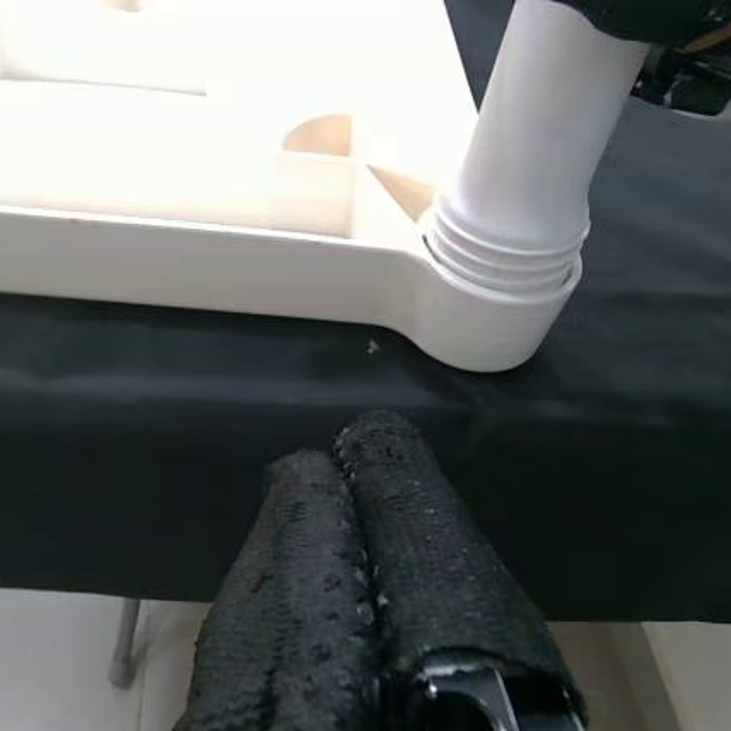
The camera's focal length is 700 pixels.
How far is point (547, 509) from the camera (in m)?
0.271
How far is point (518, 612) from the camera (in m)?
0.061
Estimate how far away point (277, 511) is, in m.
0.077
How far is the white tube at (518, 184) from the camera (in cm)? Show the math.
Physical size ≈ 4.4 cm
Edge pixels: (463, 163), (586, 211)
Size in pixels = sqrt((586 - 463)^2 + (211 - 163)^2) = 132 px
Depth = focal length * physical size / size in pixels = 700 * 4.4 / 132 = 23.3 cm
